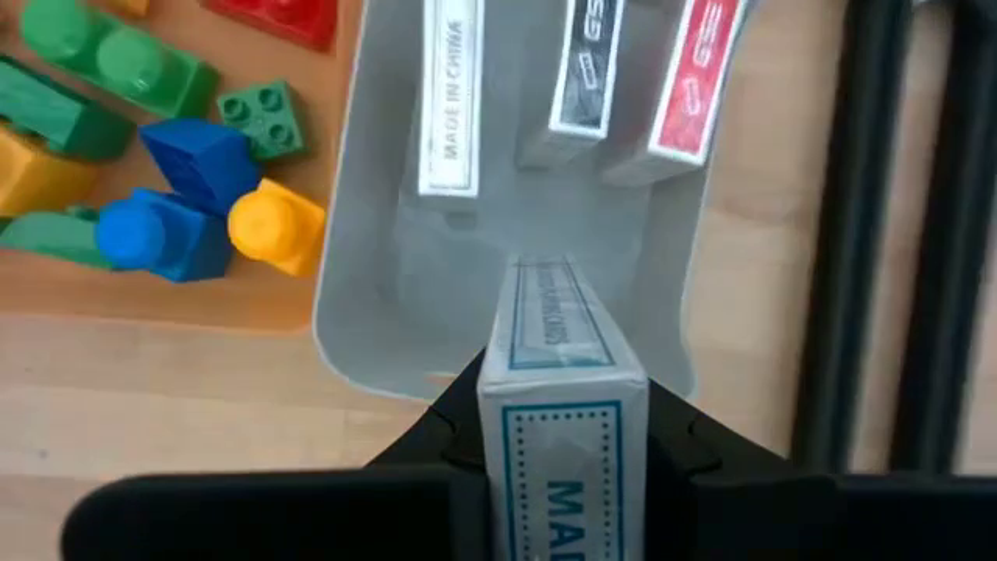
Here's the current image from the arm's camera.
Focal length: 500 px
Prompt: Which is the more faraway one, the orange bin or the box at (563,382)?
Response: the orange bin

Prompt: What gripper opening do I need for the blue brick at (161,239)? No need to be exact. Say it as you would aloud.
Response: three centimetres

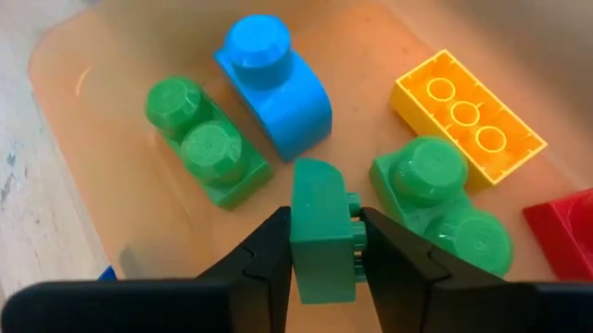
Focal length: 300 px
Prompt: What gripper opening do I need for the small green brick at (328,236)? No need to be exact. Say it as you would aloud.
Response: two centimetres

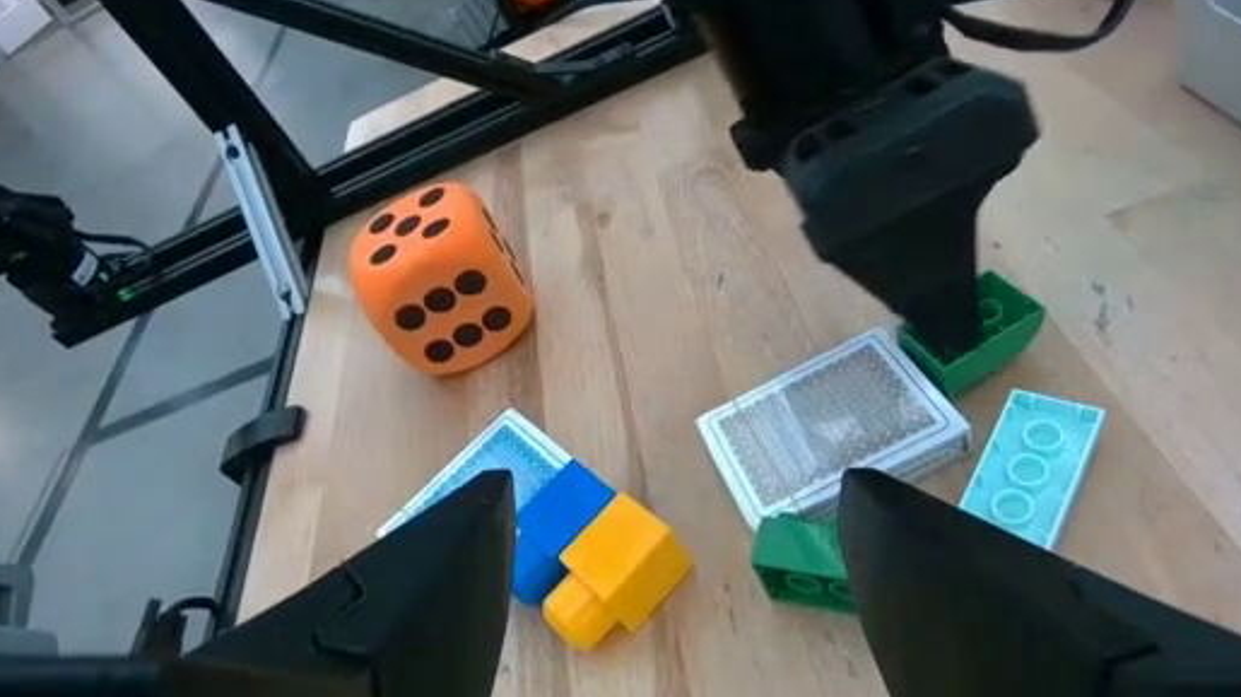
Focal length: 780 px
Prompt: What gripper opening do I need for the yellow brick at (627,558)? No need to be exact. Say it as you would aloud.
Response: four centimetres

